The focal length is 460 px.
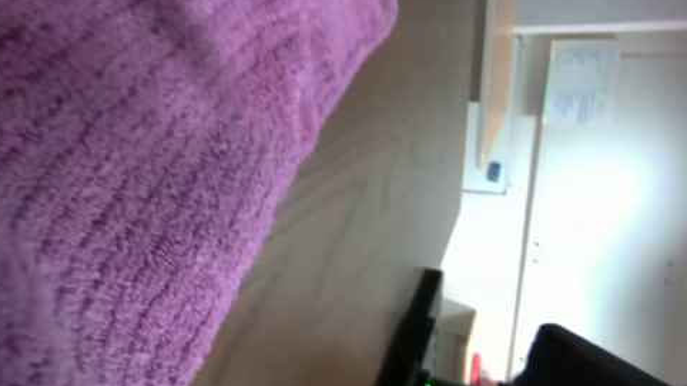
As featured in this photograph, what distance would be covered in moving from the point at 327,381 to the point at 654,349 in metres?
3.768

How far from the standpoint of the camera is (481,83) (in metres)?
1.244

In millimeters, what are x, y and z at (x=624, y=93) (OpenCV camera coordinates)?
(1723, -616, 2972)

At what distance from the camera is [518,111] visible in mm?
3249

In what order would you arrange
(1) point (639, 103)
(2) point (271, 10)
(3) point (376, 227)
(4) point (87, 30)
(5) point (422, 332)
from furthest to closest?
(1) point (639, 103) → (5) point (422, 332) → (3) point (376, 227) → (2) point (271, 10) → (4) point (87, 30)

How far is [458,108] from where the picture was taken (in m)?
0.810

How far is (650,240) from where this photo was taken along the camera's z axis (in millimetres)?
3126

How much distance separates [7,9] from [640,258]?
370.7cm

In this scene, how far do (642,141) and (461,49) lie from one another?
2.801 m

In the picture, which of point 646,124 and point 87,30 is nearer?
point 87,30

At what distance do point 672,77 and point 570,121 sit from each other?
57.0 cm

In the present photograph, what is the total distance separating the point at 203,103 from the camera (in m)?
0.127

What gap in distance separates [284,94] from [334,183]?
0.098 meters

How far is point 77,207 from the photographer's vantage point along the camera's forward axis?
93mm

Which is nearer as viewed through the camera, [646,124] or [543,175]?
[646,124]

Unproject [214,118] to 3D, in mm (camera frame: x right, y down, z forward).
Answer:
(-38, -22, 134)

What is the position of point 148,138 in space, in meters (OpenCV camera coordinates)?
(-0.049, -0.014, 0.112)

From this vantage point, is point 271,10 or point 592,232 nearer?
point 271,10

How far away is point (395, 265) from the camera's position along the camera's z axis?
1.459 feet

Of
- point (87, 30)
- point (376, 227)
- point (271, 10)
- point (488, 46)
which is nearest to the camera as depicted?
point (87, 30)

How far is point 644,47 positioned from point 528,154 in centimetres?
90.2

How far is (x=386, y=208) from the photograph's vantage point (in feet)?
1.265

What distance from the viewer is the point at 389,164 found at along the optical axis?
37.3cm
